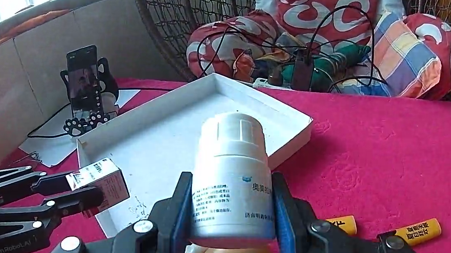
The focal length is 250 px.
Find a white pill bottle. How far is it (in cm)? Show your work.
Position in the image: (229, 175)
Opposite edges: (192, 180), (271, 180)
Size in the image = 271 − 192 = 79 px
True size ≈ 3.3 cm
Distance from the camera = focal length × true size / size in the image = 250 × 3.3 / 79 = 10.4 cm
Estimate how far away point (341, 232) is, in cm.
7.2
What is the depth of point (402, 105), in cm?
38.9
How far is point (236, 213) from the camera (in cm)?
8.8
